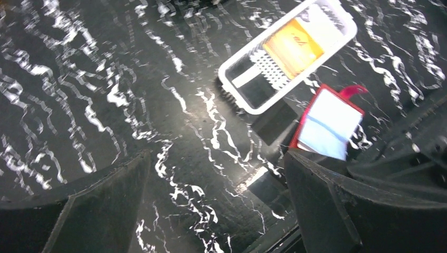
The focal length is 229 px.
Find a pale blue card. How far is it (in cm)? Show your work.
Location: (331, 126)
Edge pixels: (306, 115), (352, 133)
Span in pixels = √((352 − 306)² + (133 − 115)²) = 49 px
Physical span ≈ 9.6 cm
Distance from the camera = focal length × physical span / span in pixels = 229 × 9.6 / 49 = 44.9 cm
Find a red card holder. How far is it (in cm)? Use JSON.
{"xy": [349, 91], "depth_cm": 44.9}
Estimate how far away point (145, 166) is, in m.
0.148
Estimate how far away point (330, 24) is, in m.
0.443
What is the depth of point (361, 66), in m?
0.466
